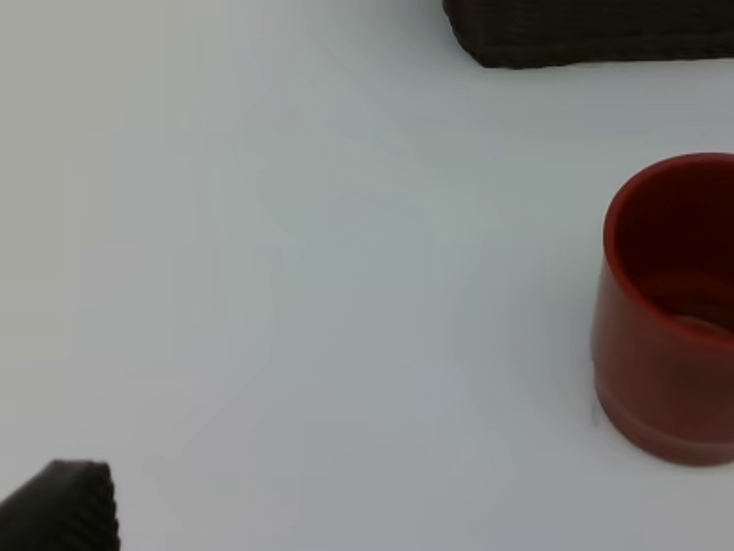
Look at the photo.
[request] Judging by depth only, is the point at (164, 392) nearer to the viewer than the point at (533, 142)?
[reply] Yes.
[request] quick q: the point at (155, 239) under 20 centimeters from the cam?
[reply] No.
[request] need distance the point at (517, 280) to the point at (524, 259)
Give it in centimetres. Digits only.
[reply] 1.2
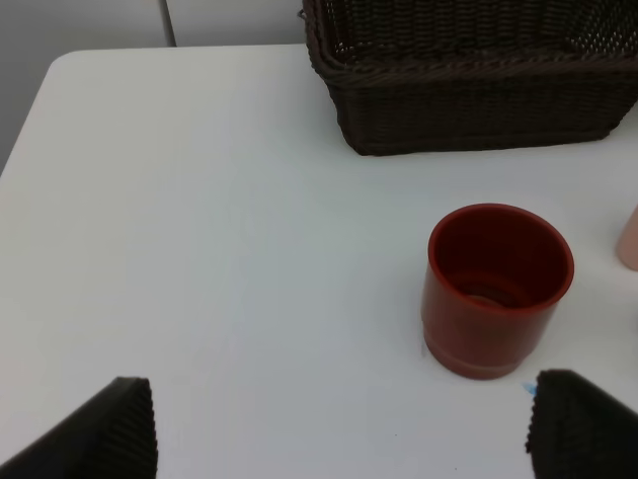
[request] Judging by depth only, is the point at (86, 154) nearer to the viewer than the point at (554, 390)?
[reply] No.
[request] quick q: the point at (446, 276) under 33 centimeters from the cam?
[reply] No.
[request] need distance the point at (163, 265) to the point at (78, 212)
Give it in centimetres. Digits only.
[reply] 9.5
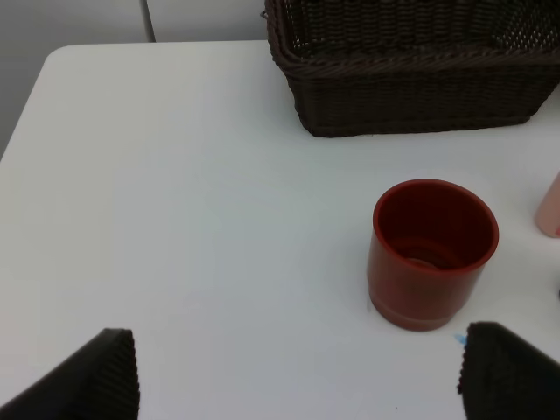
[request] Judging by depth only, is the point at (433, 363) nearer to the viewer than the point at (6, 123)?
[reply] Yes.
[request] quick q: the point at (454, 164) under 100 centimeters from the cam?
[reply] Yes.
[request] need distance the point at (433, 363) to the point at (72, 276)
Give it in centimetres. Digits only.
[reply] 29.7
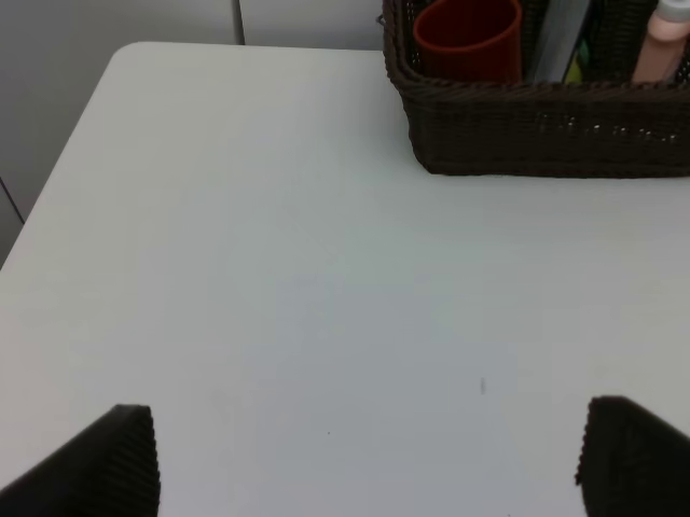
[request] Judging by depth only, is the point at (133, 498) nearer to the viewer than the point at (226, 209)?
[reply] Yes.
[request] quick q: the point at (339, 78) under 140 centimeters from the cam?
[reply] Yes.
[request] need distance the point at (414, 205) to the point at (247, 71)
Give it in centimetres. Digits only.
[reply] 23.3
